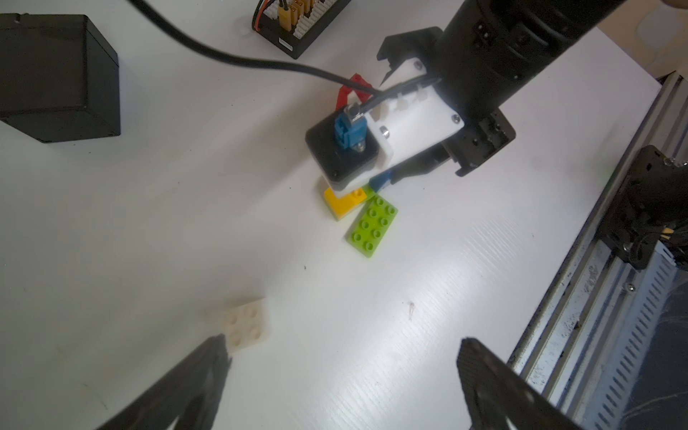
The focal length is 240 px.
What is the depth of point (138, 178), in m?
0.248
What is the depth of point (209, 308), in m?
0.230
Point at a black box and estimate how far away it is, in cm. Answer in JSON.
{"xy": [58, 58], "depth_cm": 21.7}
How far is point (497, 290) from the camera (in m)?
0.285
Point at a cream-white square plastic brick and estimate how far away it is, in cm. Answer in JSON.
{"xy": [244, 318], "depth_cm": 19.9}
